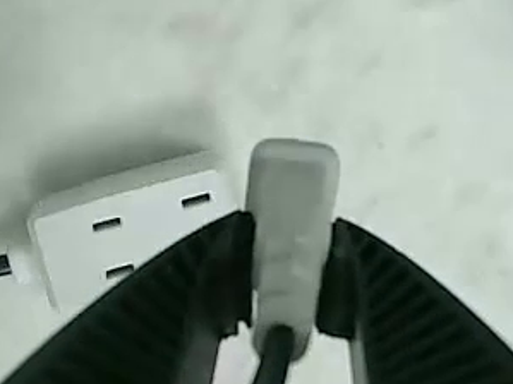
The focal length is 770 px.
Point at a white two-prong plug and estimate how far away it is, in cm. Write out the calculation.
Pixel: (292, 199)
Edges: (275, 325), (298, 140)
Apparent size = √((298 - 275)² + (325 - 140)²) = 186 px
Physical size ≈ 2.9 cm
Distance = focal length · physical size / apparent size = 770 · 2.9 / 186 = 12.0 cm
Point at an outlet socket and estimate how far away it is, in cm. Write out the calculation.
Pixel: (117, 234)
Edges: (39, 265), (220, 175)
Apparent size = √((220 - 39)² + (265 - 175)²) = 202 px
Physical size ≈ 5.0 cm
Distance = focal length · physical size / apparent size = 770 · 5.0 / 202 = 19.1 cm
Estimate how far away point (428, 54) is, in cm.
21.9
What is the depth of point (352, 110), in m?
0.216
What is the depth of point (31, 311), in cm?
20.3
